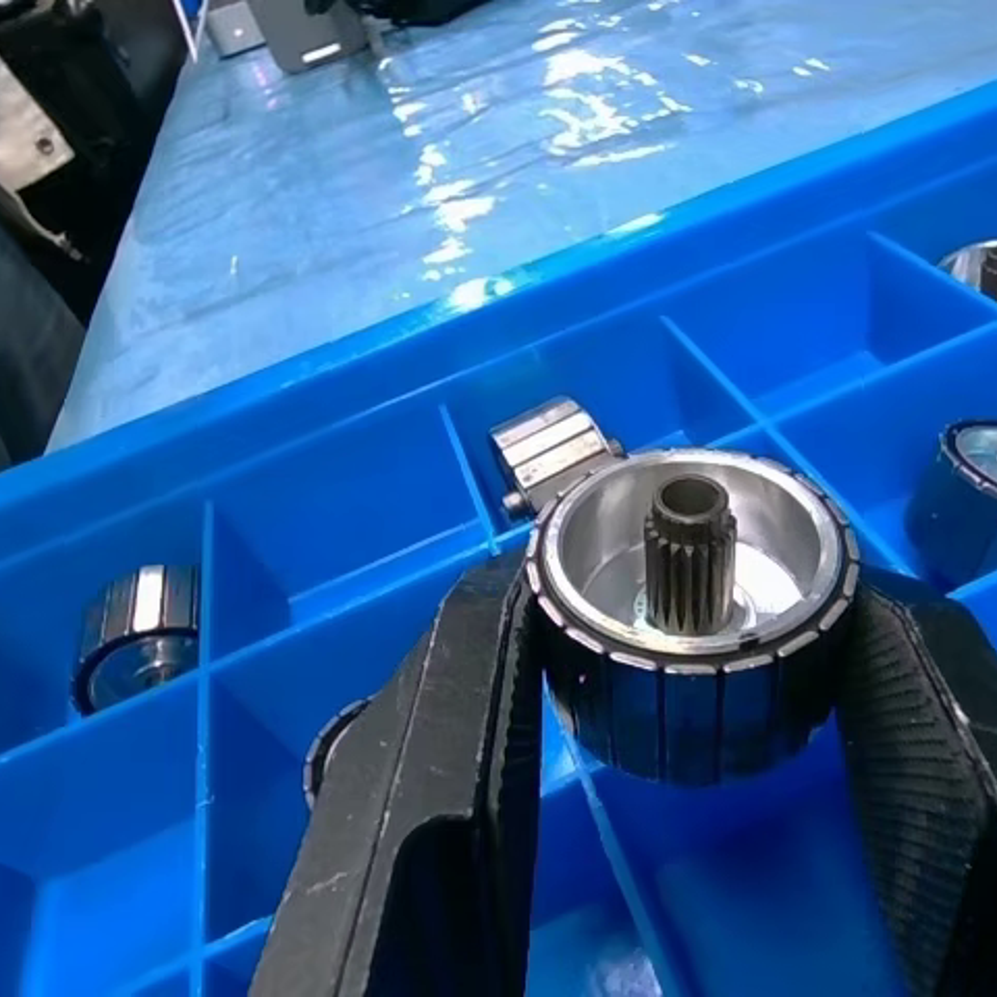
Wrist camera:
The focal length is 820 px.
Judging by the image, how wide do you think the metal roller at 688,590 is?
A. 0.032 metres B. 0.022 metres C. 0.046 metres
A
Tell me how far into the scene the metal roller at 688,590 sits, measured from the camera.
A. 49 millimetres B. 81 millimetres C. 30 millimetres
B
